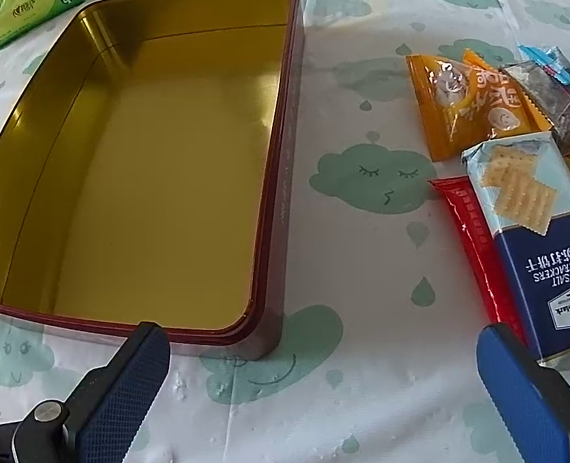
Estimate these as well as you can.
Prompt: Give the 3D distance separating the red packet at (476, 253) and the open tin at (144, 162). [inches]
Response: 8 in

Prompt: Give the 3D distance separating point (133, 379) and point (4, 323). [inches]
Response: 7 in

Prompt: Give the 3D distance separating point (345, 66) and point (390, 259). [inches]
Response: 5 in

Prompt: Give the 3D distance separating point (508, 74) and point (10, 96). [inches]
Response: 16 in

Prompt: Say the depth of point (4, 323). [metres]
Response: 0.20 m

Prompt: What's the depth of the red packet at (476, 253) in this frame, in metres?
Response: 0.17 m

